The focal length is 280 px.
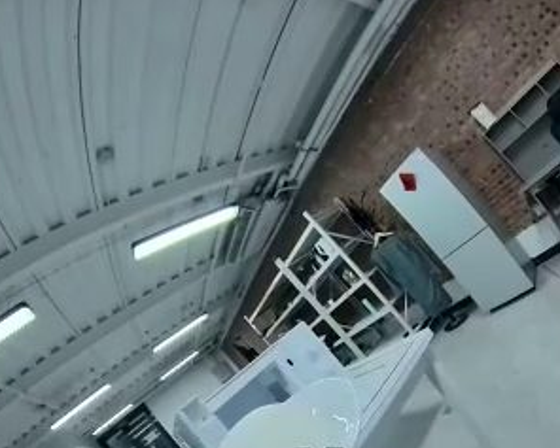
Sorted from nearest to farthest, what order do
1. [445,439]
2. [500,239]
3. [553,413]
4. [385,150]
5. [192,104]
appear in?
[553,413] < [445,439] < [500,239] < [192,104] < [385,150]

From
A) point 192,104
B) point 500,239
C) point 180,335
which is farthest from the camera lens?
point 180,335

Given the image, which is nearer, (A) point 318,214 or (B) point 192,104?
(B) point 192,104

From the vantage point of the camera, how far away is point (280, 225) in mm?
4607

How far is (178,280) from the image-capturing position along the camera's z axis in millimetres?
4230

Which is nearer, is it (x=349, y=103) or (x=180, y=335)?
(x=349, y=103)

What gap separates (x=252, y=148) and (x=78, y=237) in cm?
202.8

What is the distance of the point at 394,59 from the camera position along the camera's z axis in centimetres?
272.0

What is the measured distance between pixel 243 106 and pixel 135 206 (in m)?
1.348

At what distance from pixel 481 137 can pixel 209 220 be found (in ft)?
9.043

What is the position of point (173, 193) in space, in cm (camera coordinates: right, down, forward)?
(-101.5, -31.4, 277.1)

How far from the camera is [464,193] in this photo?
211.0cm

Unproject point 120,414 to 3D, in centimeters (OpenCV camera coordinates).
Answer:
(-279.2, 295.5, 375.6)

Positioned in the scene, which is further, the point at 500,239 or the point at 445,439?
the point at 500,239

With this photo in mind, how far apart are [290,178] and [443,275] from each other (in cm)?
215.6

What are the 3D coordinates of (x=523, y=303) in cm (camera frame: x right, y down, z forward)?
(193.0, 51.1, 174.9)

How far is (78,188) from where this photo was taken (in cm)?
209.6

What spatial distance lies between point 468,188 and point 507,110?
0.761 m

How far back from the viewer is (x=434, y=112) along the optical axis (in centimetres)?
258.7

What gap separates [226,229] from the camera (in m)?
4.188

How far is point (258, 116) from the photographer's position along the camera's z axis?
9.978 feet

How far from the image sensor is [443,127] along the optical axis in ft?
8.381

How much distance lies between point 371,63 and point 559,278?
2.567 m
